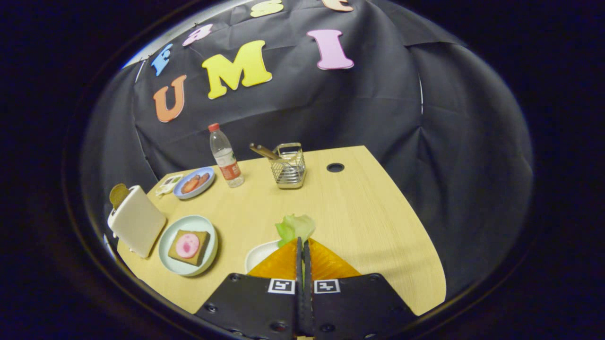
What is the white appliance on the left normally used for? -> Toasting bread
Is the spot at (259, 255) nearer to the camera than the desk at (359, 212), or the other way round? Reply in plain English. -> The spot at (259, 255), I think.
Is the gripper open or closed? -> The gripper looks closed or nearly closed.
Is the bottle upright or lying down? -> The bottle is standing upright.
